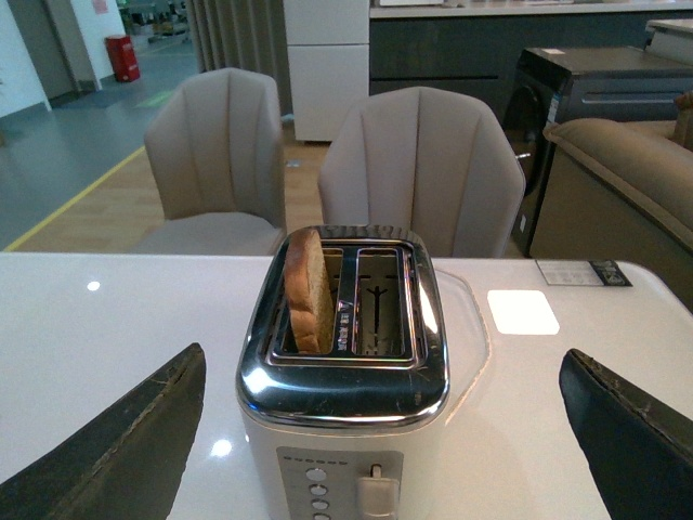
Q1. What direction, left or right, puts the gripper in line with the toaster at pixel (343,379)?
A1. It's left for the toaster at pixel (343,379).

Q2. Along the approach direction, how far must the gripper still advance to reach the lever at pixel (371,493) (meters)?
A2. The lever at pixel (371,493): 0.101 meters.

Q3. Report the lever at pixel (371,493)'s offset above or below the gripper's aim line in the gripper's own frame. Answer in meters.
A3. The up/down move of the end effector in its own frame that lines it up with the lever at pixel (371,493) is 0.215 meters down.

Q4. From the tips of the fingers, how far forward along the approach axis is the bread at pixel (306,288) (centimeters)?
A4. Estimated 20.1 centimeters.

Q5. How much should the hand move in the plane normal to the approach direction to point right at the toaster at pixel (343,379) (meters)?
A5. Move the gripper 0.010 meters to the left and 0.141 meters down.

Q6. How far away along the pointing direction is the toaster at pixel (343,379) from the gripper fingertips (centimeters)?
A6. I'd say 13.5 centimeters.

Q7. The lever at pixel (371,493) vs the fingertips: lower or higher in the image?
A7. In the image, the lever at pixel (371,493) appears lower than the fingertips.

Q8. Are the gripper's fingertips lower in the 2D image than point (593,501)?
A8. No.

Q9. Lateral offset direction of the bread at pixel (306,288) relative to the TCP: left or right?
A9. Left, I think.

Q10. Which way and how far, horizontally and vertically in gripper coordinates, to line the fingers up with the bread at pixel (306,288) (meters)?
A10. The in-plane displacement from the gripper axis to the bread at pixel (306,288) amounts to 0.039 meters to the left and 0.112 meters down.

